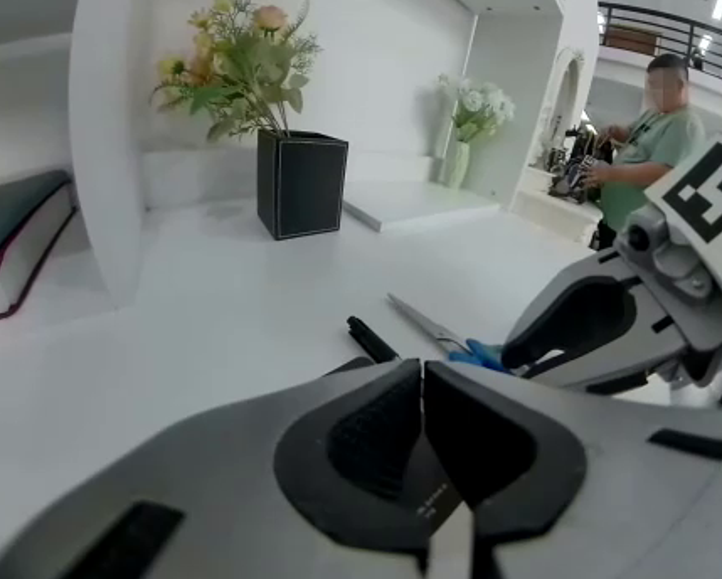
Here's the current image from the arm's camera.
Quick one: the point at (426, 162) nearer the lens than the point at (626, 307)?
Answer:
no
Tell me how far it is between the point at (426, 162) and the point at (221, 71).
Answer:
0.513 m
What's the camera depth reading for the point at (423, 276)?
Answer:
0.271 m
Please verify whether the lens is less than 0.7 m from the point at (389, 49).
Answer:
yes
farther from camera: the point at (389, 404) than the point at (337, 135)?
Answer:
no
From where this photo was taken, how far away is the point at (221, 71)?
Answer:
0.212 m
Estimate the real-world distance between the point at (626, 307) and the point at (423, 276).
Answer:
0.194 m
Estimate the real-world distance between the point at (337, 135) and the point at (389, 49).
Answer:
0.215 m
